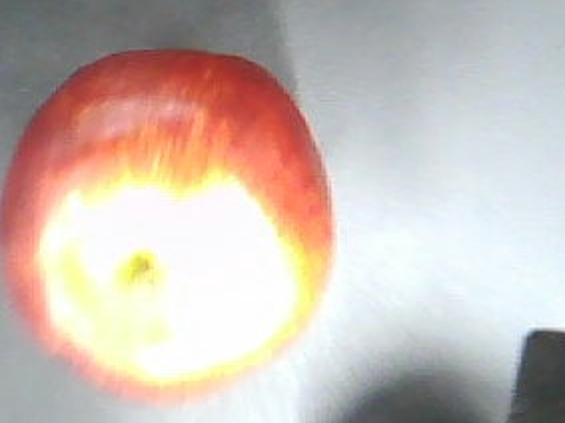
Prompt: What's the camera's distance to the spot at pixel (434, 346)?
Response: The spot at pixel (434, 346) has a depth from the camera of 0.255 m.

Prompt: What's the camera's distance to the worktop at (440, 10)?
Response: The worktop at (440, 10) has a depth from the camera of 0.239 m.

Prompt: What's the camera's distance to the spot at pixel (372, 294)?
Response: The spot at pixel (372, 294) has a depth from the camera of 0.252 m.

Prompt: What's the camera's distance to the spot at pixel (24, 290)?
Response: The spot at pixel (24, 290) has a depth from the camera of 0.179 m.

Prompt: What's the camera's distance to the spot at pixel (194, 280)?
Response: The spot at pixel (194, 280) has a depth from the camera of 0.171 m.

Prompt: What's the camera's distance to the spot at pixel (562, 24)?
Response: The spot at pixel (562, 24) has a depth from the camera of 0.240 m.

